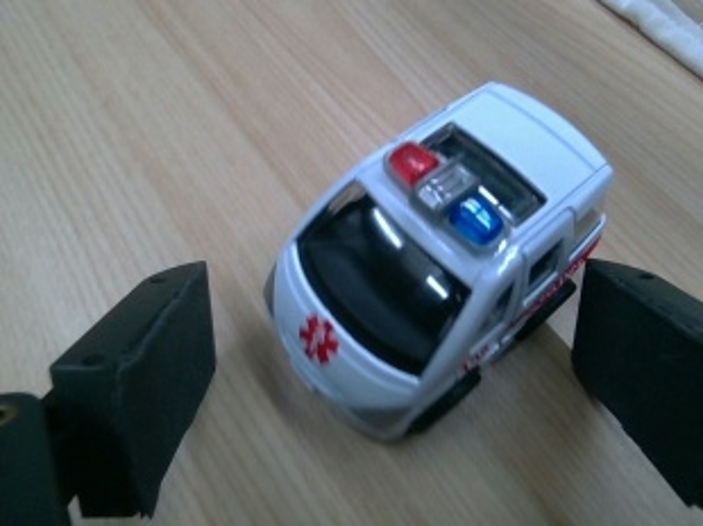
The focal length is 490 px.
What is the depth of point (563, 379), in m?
0.10
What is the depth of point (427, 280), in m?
0.08
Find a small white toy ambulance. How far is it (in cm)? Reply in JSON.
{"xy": [445, 259], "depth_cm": 8.2}
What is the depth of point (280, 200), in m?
0.12
